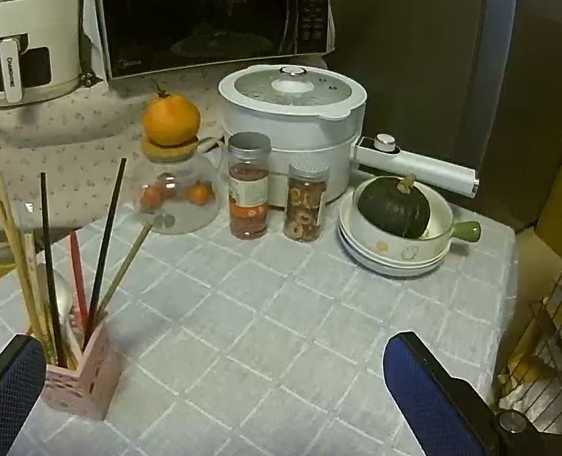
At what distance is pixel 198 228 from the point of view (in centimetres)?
60.5

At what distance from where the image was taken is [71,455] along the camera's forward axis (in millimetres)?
314

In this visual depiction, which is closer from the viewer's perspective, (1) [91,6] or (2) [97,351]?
(2) [97,351]

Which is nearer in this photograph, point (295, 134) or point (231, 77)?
point (295, 134)

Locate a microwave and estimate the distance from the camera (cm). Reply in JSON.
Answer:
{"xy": [214, 4], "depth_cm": 63.6}

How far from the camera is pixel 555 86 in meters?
0.73

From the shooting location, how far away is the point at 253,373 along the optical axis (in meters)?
0.42

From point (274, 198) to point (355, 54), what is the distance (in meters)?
0.57

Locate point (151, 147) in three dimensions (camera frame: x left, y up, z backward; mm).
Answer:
(182, 115, -548)

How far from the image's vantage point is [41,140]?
0.66m

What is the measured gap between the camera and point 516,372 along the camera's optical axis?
23.82 inches

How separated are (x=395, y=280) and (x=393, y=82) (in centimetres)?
54.6

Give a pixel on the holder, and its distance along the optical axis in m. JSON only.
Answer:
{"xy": [82, 380], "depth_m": 0.298}

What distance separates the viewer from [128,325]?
453 millimetres

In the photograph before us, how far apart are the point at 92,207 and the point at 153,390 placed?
19.10 inches

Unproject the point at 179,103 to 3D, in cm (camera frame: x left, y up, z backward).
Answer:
(13.5, 16.9, -52.1)

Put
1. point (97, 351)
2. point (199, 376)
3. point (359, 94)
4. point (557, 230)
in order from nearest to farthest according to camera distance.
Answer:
point (97, 351), point (199, 376), point (359, 94), point (557, 230)

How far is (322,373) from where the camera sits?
426 millimetres

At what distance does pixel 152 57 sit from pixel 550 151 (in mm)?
962
